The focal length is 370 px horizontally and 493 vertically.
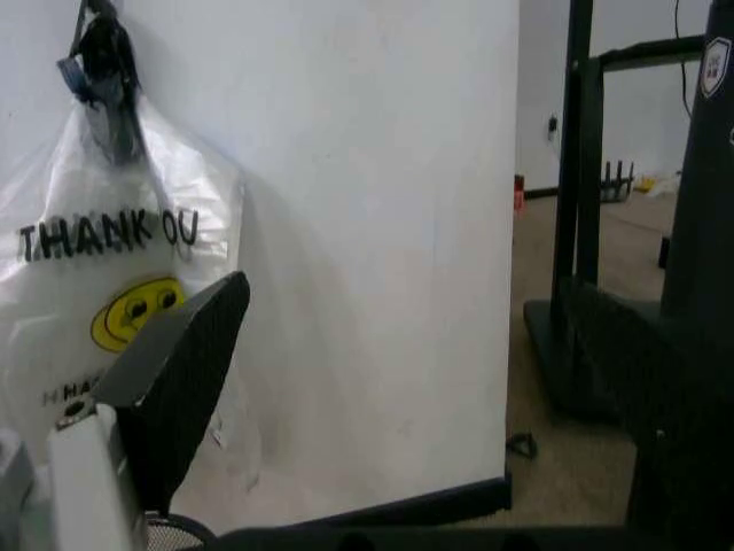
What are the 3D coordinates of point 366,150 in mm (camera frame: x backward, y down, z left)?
(-493, -129, -5)

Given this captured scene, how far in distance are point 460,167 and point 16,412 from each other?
0.578 metres

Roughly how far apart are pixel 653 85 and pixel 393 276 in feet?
9.387

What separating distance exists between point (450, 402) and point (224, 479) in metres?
0.362

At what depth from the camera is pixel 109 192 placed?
42.1 cm

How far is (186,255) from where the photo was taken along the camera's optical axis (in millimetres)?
406

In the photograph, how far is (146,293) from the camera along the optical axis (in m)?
0.453

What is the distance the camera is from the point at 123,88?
40.8cm

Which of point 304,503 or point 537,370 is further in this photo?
point 537,370

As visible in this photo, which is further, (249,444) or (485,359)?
(485,359)

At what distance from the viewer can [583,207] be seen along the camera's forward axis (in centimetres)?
82.4

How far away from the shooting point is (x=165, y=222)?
0.427 meters

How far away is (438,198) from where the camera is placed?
521 mm

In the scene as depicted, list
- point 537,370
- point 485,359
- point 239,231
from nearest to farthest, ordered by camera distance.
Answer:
point 239,231
point 485,359
point 537,370

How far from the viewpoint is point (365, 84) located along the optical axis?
47.5cm

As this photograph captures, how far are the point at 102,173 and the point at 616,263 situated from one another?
177.1 cm

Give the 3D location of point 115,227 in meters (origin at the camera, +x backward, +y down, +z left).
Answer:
(-0.426, -0.046, 0.287)

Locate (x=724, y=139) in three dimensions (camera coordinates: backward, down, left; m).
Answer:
(-0.373, -0.108, -0.369)

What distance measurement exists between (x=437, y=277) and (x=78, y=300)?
1.481 ft

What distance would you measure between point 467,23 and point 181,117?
37.2 cm

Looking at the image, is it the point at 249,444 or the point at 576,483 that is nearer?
the point at 249,444

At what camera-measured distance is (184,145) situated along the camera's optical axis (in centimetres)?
41.5

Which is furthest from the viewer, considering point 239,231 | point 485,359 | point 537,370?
point 537,370
